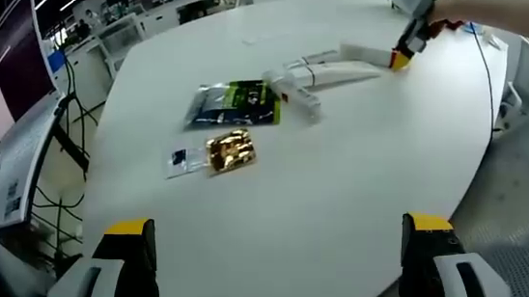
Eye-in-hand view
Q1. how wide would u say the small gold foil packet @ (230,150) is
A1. 6.3 cm

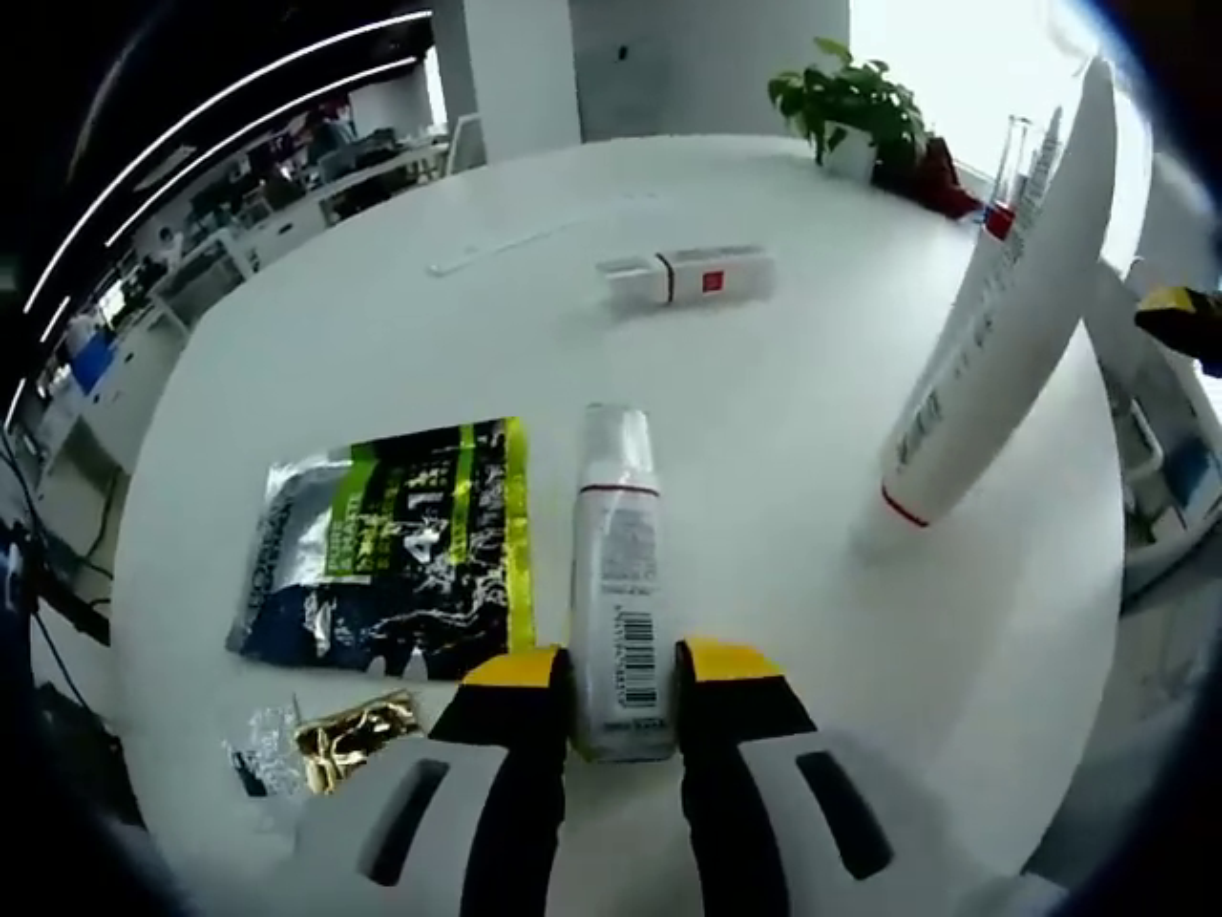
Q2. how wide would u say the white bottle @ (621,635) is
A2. 2.5 cm

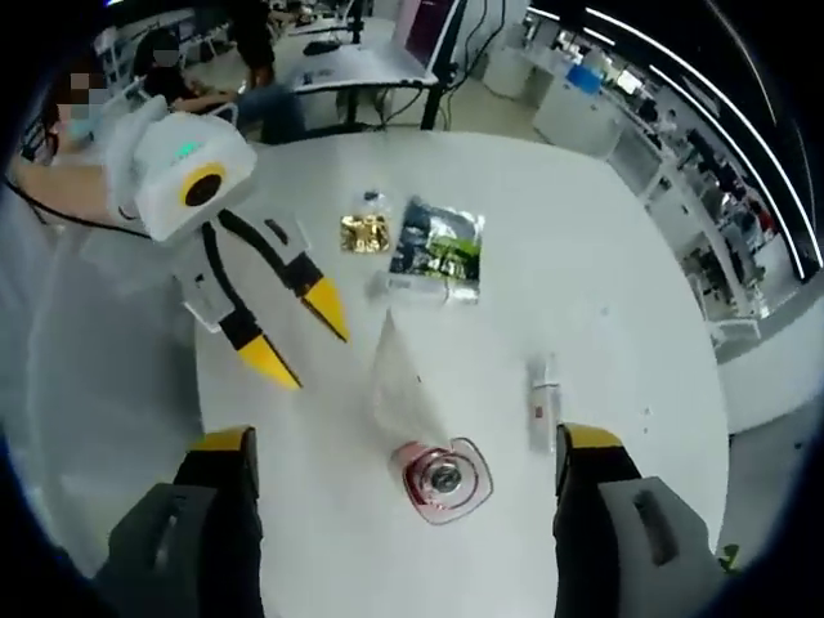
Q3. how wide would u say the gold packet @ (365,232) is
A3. 6.3 cm

